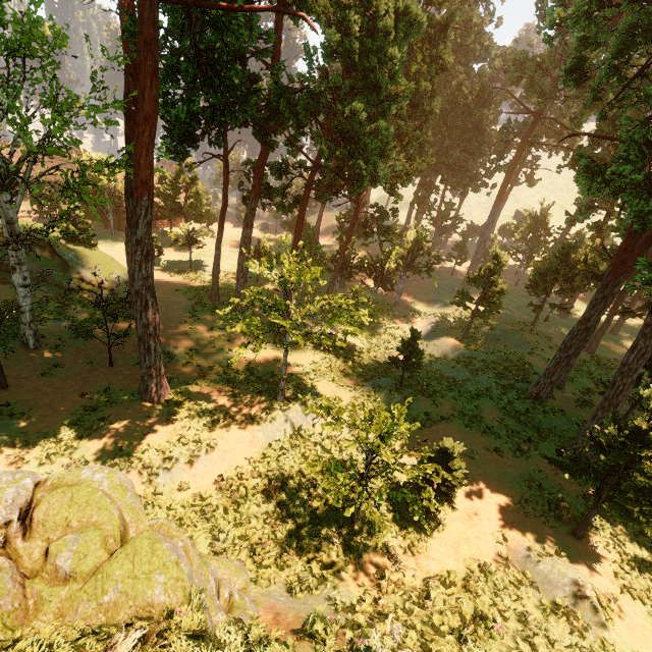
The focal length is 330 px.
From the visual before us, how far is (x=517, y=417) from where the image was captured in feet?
58.3

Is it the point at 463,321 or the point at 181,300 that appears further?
the point at 463,321

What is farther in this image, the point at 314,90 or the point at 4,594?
the point at 314,90

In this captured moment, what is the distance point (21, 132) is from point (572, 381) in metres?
30.3

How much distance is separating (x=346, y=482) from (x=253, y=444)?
6.00 metres

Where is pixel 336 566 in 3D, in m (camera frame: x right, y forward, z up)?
(0.33, 10.20, -7.54)

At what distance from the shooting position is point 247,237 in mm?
24641

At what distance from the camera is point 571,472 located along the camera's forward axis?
39.5 ft

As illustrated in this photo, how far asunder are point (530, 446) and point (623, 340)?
31.2 m

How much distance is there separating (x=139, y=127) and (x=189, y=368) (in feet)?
38.1

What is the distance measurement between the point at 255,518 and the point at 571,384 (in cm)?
2208

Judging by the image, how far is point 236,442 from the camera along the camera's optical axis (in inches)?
546

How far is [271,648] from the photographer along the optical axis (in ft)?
12.7

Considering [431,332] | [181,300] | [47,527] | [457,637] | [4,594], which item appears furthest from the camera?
[431,332]

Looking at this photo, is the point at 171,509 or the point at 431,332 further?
the point at 431,332

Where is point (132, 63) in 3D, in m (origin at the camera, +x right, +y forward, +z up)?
(-9.92, 16.75, 13.48)

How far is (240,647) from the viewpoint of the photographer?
145 inches

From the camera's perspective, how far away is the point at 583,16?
12531 millimetres

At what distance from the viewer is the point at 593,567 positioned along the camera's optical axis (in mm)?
10789

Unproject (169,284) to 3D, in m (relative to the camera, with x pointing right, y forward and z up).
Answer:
(-14.73, 30.70, 3.89)

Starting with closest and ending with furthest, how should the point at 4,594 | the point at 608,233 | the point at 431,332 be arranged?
the point at 4,594
the point at 431,332
the point at 608,233

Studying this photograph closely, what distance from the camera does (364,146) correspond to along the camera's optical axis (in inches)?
668

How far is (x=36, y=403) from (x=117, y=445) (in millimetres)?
4917
